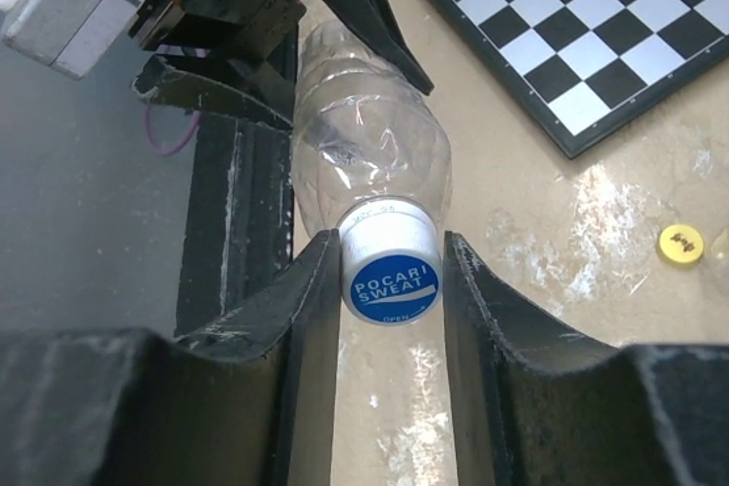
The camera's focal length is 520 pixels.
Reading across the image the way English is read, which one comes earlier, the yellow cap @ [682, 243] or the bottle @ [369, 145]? the bottle
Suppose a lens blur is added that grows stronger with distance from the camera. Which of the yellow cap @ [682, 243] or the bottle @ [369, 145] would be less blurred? the bottle
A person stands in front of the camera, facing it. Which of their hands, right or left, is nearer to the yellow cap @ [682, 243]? left
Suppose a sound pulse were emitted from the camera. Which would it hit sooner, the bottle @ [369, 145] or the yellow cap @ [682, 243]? the bottle
